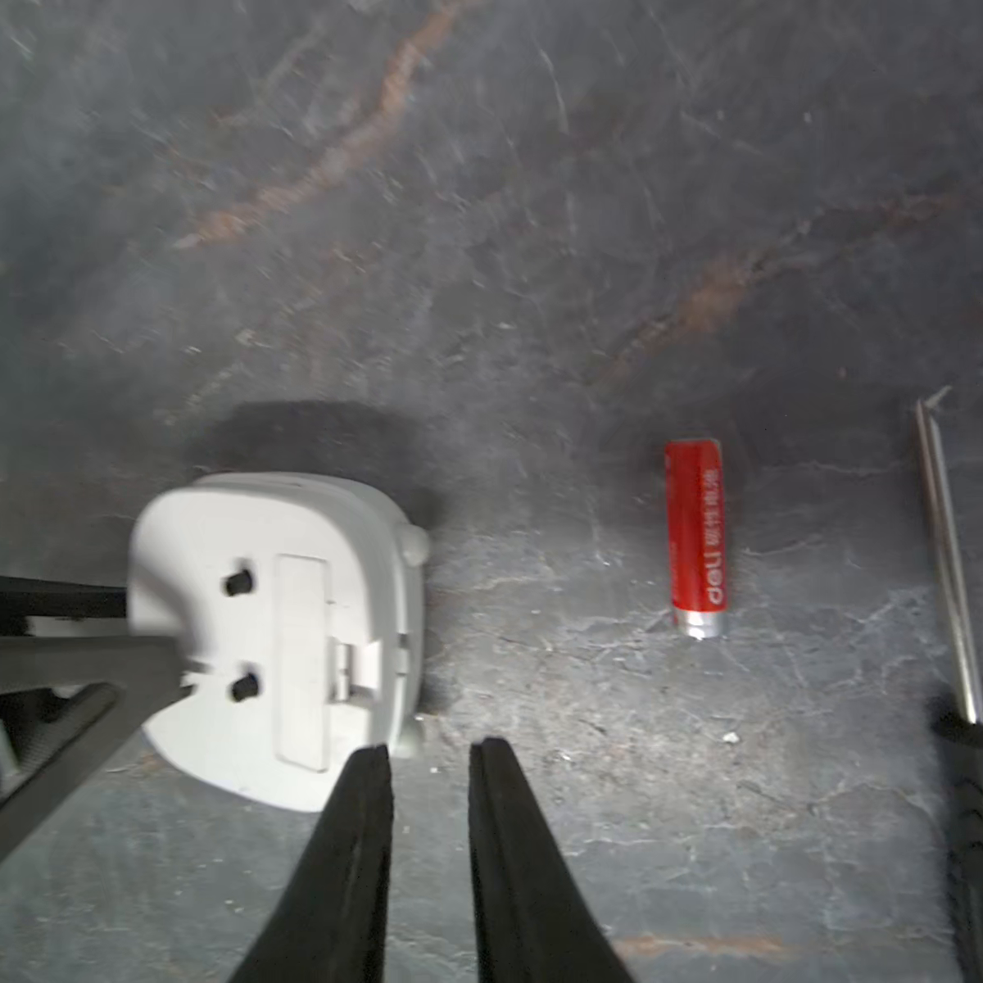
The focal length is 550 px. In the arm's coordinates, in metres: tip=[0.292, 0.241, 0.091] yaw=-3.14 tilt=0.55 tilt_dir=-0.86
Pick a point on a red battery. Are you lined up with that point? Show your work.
Red battery: at (696, 536)
Spot straight below the gripper: (530, 635)
Gap right in the picture ≈ 0.045 m
Gap up in the picture ≈ 0.034 m
Picture right, in the arm's axes = (cos(yaw), sin(yaw)) = (cos(-3.14), sin(-3.14)) = (-1.000, -0.002)
Picture up, in the arm's axes = (-sin(yaw), cos(yaw)) = (0.002, -1.000)
Move = gap right * picture right + gap up * picture up = 0.045 * (-1.000, -0.002) + 0.034 * (0.002, -1.000) = (-0.045, -0.034) m
New position = tip + move = (0.292, 0.241) + (-0.045, -0.034) = (0.247, 0.207) m
Length of the move = sqrt((-0.045)^2 + (-0.034)^2) = 0.056 m
Lined up (within 0.02 m)? 0.056 >= 0.02, so no
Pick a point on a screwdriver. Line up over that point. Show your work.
Screwdriver: at (982, 808)
Spot straight below the gripper: (530, 635)
Gap right in the picture ≈ 0.105 m
Gap up in the picture ≈ -0.020 m
Picture right, in the arm's axes = (cos(yaw), sin(yaw)) = (cos(-3.14), sin(-3.14)) = (-1.000, -0.002)
Picture up, in the arm's axes = (-sin(yaw), cos(yaw)) = (0.002, -1.000)
Move = gap right * picture right + gap up * picture up = 0.105 * (-1.000, -0.002) + (-0.020) * (0.002, -1.000) = (-0.105, 0.020) m
New position = tip + move = (0.292, 0.241) + (-0.105, 0.020) = (0.187, 0.261) m
Length of the move = sqrt((-0.105)^2 + 0.020^2) = 0.107 m
Lined up before moving (within 0.02 m)? 0.107 >= 0.02, so no
